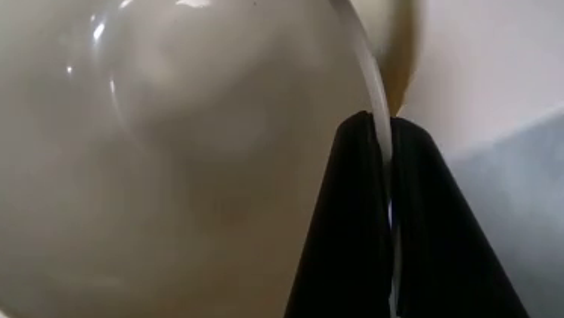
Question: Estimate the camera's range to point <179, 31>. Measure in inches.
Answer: Roughly 7.6 inches.

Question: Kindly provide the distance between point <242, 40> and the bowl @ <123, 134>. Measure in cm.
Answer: 6.4 centimetres

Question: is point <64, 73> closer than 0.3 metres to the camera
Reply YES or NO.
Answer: YES.

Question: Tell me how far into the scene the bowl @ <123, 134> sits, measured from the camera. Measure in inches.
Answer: Close to 8.3 inches.

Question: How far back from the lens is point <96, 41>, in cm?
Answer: It's 20.0 centimetres away.

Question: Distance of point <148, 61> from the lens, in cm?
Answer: Point <148, 61> sits about 20.2 centimetres away.

